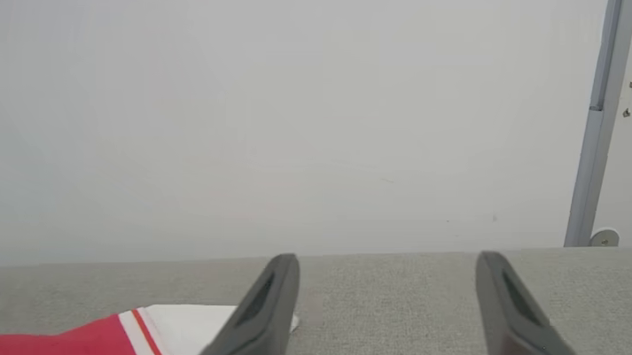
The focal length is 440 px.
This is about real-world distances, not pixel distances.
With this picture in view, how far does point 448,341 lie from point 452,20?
350 mm

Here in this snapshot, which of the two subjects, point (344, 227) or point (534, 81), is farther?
point (344, 227)

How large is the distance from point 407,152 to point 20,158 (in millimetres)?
494

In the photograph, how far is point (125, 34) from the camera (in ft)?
1.761

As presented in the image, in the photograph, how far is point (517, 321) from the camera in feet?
0.263

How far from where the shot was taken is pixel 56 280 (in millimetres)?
466

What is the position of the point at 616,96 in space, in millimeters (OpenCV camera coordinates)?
(408, -111, 554)

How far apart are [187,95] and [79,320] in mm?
279

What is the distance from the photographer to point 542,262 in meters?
0.401

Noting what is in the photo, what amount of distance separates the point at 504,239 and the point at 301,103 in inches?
13.13

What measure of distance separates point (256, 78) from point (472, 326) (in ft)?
1.206

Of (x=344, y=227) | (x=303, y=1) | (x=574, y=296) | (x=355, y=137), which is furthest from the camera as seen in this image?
(x=344, y=227)

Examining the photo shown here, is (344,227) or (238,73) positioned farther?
(344,227)

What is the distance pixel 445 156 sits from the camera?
1.812 feet

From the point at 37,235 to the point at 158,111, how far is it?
0.269 metres

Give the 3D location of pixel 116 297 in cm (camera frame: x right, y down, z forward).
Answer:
(-17.5, 10.7, 41.6)

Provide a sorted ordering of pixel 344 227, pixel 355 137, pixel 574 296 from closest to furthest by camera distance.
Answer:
pixel 574 296 < pixel 355 137 < pixel 344 227

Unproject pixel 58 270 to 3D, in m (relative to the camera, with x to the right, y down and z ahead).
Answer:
(-0.260, 0.096, 0.487)

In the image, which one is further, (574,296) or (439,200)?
(439,200)

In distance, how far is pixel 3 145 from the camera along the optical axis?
2.009 ft

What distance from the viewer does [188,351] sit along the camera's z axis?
0.938ft

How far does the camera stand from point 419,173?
56.5 cm

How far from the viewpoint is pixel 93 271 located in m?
0.478
